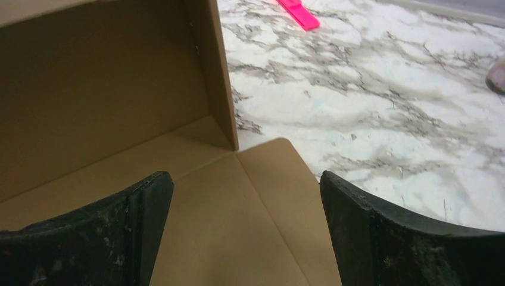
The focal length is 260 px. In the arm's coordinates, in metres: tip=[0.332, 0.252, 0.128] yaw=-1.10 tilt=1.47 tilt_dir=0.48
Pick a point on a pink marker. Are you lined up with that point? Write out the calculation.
Pink marker: at (307, 21)
Going straight down, the gripper lands at: (253, 232)
Error right in the image ≈ 0.084 m
Error up in the image ≈ 0.312 m
Image right, in the arm's axes = (cos(yaw), sin(yaw)) = (cos(-1.10), sin(-1.10)) = (0.454, -0.891)
Image up, in the arm's axes = (-sin(yaw), cos(yaw)) = (0.891, 0.454)
Move = error right × image right + error up × image up = 0.084 × (0.454, -0.891) + 0.312 × (0.891, 0.454) = (0.316, 0.067) m
New position = tip + move = (0.332, 0.252) + (0.316, 0.067) = (0.648, 0.319) m
Distance to move = √(0.316² + 0.067²) = 0.323 m
Lined up (within 0.02 m)? 0.323 ≥ 0.02, so no
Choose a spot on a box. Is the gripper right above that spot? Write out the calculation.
Box: at (116, 103)
Going straight down, the gripper lands at: (253, 232)
Error right in the image ≈ -0.123 m
Error up in the image ≈ 0.095 m
Image right, in the arm's axes = (cos(yaw), sin(yaw)) = (cos(-1.10), sin(-1.10)) = (0.454, -0.891)
Image up, in the arm's axes = (-sin(yaw), cos(yaw)) = (0.891, 0.454)
Move = error right × image right + error up × image up = -0.123 × (0.454, -0.891) + 0.095 × (0.891, 0.454) = (0.029, 0.153) m
New position = tip + move = (0.332, 0.252) + (0.029, 0.153) = (0.361, 0.405) m
Distance to move = √(0.029² + 0.153²) = 0.156 m
Lined up (within 0.02 m)? 0.156 ≥ 0.02, so no
